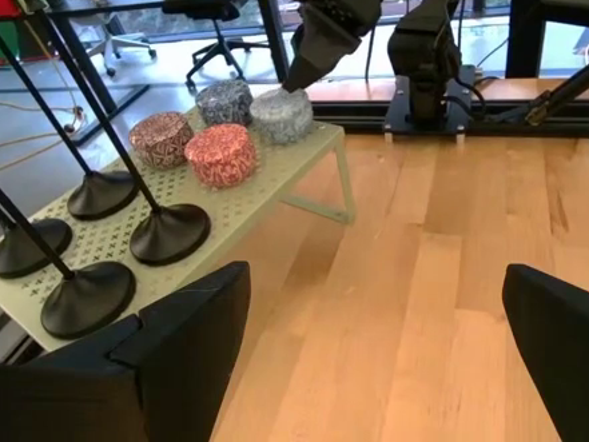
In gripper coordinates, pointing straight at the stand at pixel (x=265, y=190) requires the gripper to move down.
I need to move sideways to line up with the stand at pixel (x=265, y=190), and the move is 7.7 cm left.
